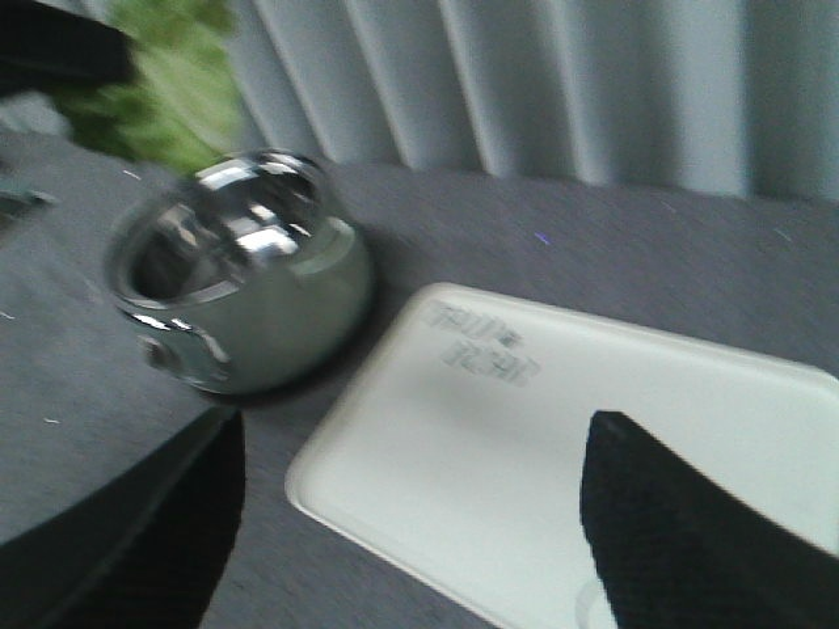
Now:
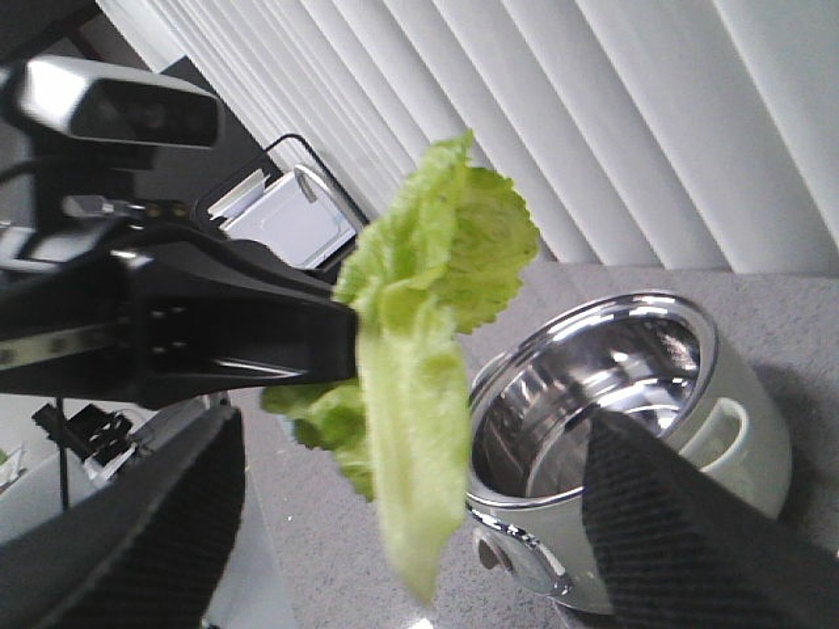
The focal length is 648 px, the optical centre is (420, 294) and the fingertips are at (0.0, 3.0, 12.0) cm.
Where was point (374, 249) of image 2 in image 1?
[139, 7]
